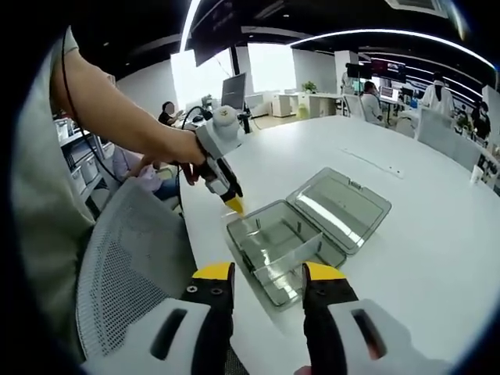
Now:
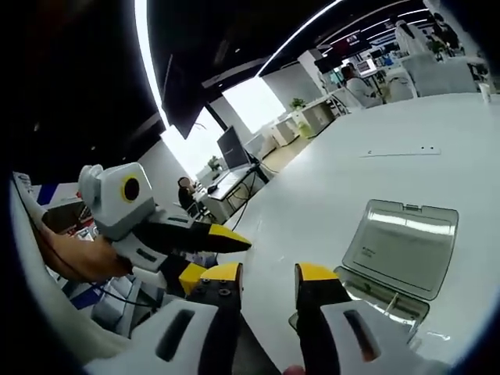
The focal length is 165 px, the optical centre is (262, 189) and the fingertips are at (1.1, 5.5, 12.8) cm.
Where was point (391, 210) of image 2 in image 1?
[339, 181]
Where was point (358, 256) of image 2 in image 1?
[299, 200]
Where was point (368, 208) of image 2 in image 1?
[321, 172]
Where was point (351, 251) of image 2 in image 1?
[296, 195]
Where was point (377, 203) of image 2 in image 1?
[331, 171]
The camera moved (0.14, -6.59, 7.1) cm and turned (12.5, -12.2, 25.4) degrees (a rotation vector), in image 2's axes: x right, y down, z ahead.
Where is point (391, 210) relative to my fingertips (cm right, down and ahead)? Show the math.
In image 1: (339, 181)
Lens distortion: too large to triangulate
Depth ≈ 19.5 cm
Right of the camera ≈ 19.9 cm
Down from the camera ≈ 3.2 cm
Offset = (right, down, depth) - fingertips = (19.9, 3.2, 19.5) - (1.1, 5.5, 12.8) = (18.8, -2.3, 6.7) cm
Between the fingers? no
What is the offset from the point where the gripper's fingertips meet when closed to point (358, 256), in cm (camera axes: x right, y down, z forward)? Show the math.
In image 1: (299, 200)
Lens distortion: too large to triangulate
Depth ≈ 20.6 cm
Right of the camera ≈ 14.6 cm
Down from the camera ≈ 10.2 cm
Offset = (right, down, depth) - fingertips = (14.6, 10.2, 20.6) - (1.1, 5.5, 12.8) = (13.5, 4.7, 7.8) cm
Between the fingers? no
